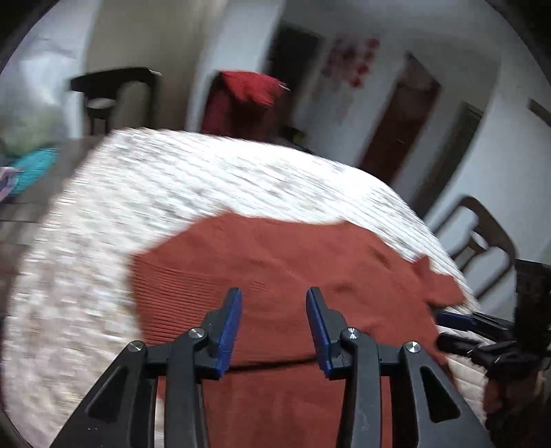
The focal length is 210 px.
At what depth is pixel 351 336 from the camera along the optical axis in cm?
7.4

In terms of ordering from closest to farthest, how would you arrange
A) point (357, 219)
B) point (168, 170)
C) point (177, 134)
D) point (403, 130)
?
point (168, 170), point (357, 219), point (177, 134), point (403, 130)

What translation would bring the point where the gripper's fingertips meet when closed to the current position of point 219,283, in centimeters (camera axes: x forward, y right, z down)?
(5.4, -4.7, 0.7)

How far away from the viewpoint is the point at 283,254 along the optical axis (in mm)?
239

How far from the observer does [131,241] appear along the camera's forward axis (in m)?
0.192

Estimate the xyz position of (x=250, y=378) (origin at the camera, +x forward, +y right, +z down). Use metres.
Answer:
(0.131, -0.016, 0.104)

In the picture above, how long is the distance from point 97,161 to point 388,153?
297.0 cm

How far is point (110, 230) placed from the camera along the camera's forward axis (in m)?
0.190

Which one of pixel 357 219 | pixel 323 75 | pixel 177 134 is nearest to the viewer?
pixel 357 219

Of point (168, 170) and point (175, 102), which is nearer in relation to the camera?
point (168, 170)

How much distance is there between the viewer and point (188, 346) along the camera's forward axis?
67mm

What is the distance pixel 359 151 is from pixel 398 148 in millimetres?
766

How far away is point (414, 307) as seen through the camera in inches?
9.09

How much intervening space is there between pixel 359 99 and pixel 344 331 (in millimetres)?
2730

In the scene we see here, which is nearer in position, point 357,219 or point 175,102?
point 357,219

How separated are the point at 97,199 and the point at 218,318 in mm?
263

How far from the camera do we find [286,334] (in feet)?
0.550

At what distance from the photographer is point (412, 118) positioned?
2001mm

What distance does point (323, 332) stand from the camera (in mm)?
80

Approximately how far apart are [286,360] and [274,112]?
3.179ft

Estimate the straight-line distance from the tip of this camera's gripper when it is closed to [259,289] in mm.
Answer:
65

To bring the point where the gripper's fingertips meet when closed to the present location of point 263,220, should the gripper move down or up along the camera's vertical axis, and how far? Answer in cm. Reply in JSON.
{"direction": "up", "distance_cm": 5.7}

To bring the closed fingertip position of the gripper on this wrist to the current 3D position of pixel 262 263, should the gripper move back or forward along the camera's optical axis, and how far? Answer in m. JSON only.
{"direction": "forward", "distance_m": 0.087}

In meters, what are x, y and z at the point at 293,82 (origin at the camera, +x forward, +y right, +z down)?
(2.814, 0.350, -2.544)

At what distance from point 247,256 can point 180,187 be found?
0.513ft

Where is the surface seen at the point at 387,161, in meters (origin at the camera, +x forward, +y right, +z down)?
(2.462, 1.579, -1.026)
